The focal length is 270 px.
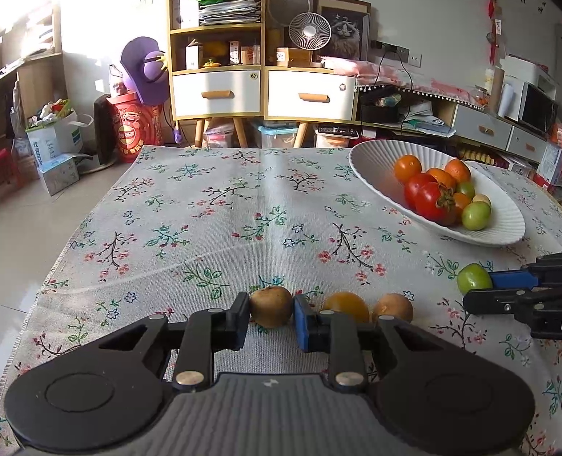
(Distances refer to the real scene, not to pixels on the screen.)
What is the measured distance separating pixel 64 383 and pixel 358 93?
46.07 inches

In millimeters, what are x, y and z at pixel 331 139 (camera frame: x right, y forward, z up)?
(225, 1137, 392)

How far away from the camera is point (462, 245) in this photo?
0.215 metres

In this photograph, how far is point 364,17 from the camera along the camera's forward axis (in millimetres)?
958

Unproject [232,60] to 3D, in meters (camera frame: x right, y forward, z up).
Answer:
(-0.201, 0.994, 0.726)

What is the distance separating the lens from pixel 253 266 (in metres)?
0.193

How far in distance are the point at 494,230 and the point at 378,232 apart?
4.90 inches

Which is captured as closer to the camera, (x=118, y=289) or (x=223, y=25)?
(x=118, y=289)

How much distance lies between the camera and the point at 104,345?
6.7 centimetres

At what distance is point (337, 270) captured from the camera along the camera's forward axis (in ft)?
0.635

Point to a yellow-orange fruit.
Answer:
[346, 307]

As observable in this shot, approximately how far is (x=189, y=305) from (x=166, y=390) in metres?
0.115

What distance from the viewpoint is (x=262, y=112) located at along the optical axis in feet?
3.372

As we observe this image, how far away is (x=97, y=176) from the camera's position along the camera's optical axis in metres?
1.012

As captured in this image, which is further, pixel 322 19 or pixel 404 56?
pixel 404 56

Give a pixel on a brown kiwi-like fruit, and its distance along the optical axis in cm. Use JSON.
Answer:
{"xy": [271, 306], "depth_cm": 13.3}

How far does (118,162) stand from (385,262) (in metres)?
1.315

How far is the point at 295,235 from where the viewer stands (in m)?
0.216

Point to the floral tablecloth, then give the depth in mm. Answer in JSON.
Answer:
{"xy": [206, 222], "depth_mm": 228}
